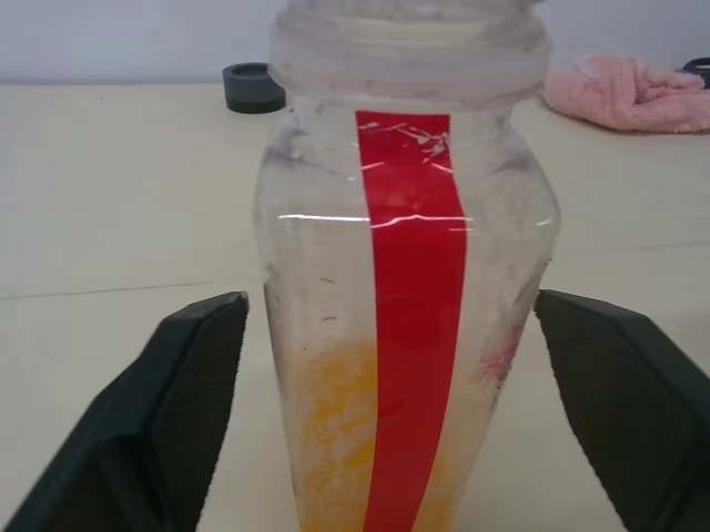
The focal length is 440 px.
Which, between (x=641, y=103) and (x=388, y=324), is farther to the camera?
(x=641, y=103)

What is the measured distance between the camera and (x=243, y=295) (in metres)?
0.089

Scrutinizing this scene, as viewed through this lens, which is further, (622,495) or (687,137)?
(687,137)

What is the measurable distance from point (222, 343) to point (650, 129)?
489 mm

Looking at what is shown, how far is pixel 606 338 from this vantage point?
0.248ft

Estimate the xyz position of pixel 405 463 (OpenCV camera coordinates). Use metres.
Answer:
(0.010, 0.040, 0.090)

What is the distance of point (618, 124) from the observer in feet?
1.384

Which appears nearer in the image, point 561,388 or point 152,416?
point 152,416

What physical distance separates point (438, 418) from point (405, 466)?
13 mm

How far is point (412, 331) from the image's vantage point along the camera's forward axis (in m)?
0.077

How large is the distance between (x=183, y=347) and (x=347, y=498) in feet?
0.171

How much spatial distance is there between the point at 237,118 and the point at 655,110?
1.327 ft

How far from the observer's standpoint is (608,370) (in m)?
0.075

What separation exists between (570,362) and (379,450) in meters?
0.041

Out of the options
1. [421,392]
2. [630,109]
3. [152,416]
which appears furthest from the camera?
[630,109]

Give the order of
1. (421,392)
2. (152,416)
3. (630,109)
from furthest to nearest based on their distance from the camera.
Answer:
(630,109)
(421,392)
(152,416)

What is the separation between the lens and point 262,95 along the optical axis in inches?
17.33

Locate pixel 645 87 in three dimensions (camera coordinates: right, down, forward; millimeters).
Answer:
(285, -181, 429)

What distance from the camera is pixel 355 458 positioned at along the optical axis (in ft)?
0.286

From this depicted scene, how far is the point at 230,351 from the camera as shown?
8.5 cm

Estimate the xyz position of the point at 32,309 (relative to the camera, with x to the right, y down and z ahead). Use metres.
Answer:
(-0.164, 0.021, 0.220)

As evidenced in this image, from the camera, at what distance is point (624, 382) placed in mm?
71
